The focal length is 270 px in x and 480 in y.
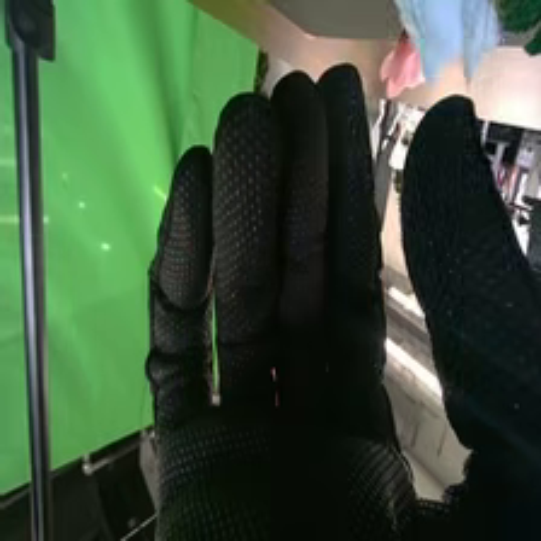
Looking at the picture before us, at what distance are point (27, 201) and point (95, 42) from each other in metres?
0.833

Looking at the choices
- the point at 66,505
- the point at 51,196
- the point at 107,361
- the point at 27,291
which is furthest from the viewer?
the point at 66,505

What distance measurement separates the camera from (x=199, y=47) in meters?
1.169

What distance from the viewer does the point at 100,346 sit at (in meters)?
1.168

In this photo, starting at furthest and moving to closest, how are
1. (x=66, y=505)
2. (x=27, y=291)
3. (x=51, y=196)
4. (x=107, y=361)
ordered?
(x=66, y=505), (x=107, y=361), (x=51, y=196), (x=27, y=291)

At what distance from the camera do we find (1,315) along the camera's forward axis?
0.922 m

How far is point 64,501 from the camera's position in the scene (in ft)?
7.044

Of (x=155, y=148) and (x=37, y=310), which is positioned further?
(x=155, y=148)

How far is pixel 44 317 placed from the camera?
0.311 m

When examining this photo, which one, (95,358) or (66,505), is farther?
(66,505)

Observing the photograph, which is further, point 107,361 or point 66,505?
point 66,505

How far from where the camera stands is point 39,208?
290 millimetres

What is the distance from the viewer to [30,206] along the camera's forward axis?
282 mm

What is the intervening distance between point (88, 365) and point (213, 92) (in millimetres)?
867

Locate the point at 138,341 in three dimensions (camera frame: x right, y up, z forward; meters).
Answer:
(-0.635, -0.195, 1.285)

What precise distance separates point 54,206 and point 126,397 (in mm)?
598

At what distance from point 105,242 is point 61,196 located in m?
0.171

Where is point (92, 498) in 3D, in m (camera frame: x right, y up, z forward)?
(-1.527, -1.098, 2.291)

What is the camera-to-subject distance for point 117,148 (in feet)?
3.414

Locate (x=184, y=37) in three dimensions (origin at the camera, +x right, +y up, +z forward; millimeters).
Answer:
(-369, 543, 1133)

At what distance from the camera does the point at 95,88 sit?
3.122 ft

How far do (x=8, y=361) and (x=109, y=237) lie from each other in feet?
1.318

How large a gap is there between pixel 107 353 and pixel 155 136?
1.902 ft
